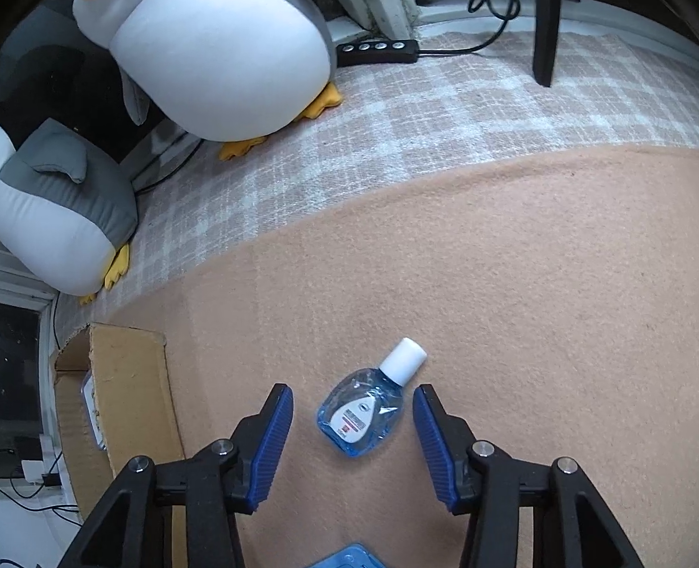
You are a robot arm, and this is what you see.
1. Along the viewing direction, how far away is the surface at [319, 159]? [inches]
6.8in
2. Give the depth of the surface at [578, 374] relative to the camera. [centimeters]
9.6cm
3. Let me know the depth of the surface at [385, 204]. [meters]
0.149m
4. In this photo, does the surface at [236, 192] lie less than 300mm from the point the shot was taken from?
yes
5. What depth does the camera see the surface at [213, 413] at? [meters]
0.159m
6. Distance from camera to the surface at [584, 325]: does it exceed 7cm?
yes
